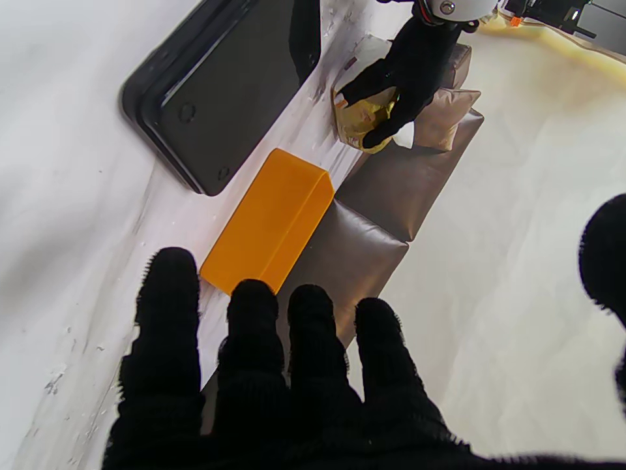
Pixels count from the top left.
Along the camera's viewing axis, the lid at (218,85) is 20.9 cm out.
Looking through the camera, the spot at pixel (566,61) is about 89.2 cm away.
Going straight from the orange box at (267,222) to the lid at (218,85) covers 16.5 cm.
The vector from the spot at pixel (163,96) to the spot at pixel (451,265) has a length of 65.0 cm.
